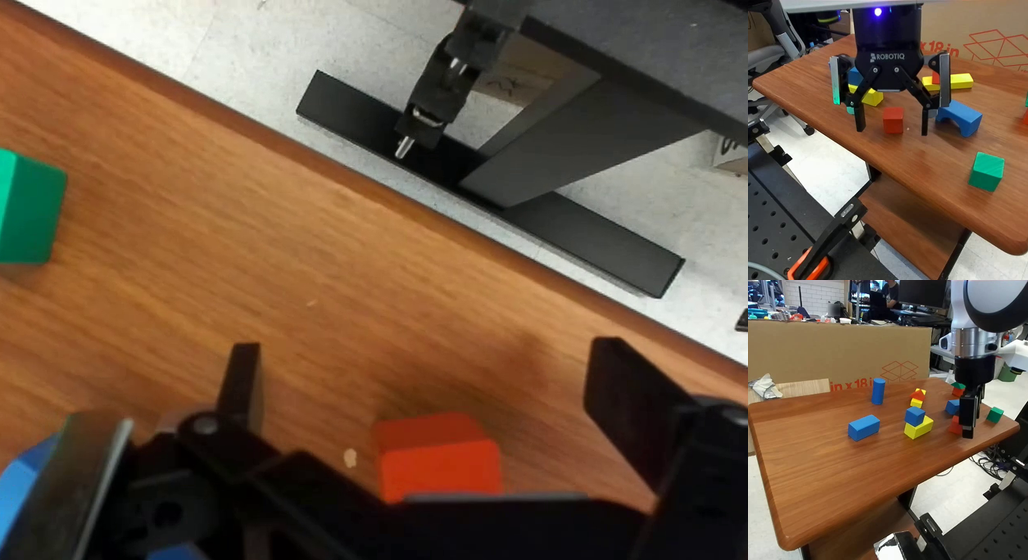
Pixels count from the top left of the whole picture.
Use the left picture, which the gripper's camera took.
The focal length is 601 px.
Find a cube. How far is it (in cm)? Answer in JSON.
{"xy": [444, 462], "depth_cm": 14.1}
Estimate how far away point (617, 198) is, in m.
0.897
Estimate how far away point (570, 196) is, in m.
0.900
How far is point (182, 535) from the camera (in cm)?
11.5
